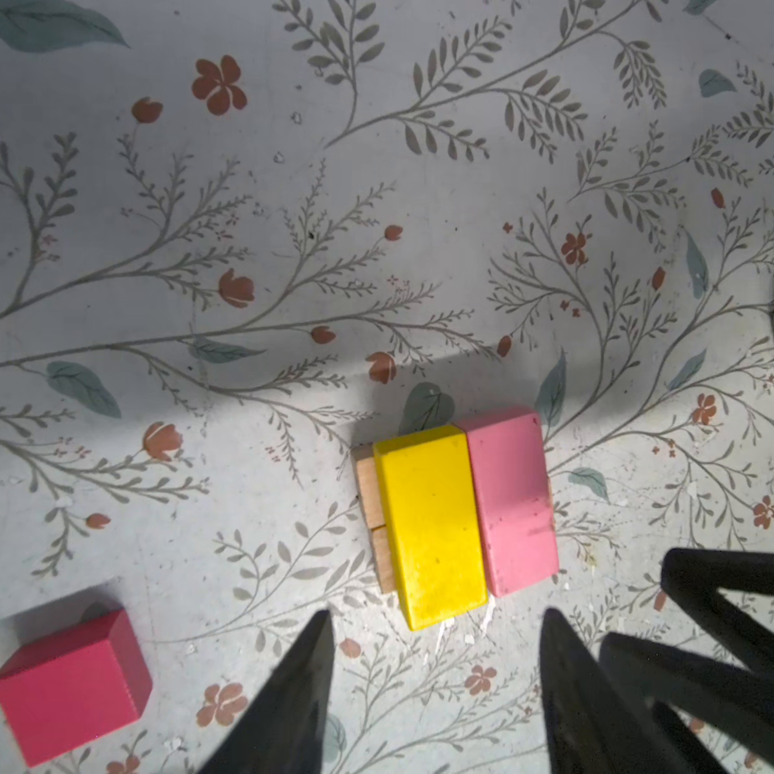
In this image, the pale pink bar at pixel x=506, y=433 sits on the gripper's right.
Distance from the claw tips to the yellow bar at pixel x=424, y=460 is estimated at 2.3 inches.
Measured in the wrist cam image, the pale pink bar at pixel x=506, y=433's vertical distance from the end effector's aim line is 0.2 inches up.
Moving straight along its axis, the tool tip reaches the level of the pale pink bar at pixel x=506, y=433 after 2.7 inches.
